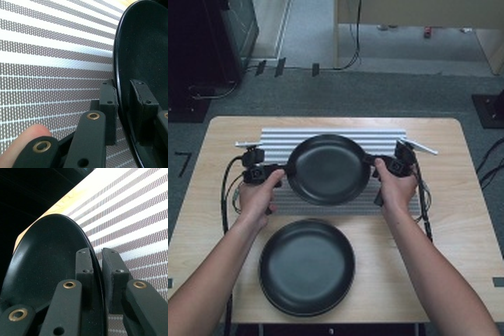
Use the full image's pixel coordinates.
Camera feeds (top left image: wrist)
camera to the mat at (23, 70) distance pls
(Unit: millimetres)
It's 149 mm away.
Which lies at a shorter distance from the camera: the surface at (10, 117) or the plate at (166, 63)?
The surface at (10, 117), by the look of it.
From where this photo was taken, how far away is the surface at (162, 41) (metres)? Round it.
Somewhere near 0.19 m.
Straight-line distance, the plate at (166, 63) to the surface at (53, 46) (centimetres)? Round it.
I get 14 cm.
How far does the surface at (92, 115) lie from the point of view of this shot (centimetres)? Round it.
About 7 cm.
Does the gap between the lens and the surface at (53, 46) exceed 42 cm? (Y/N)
N
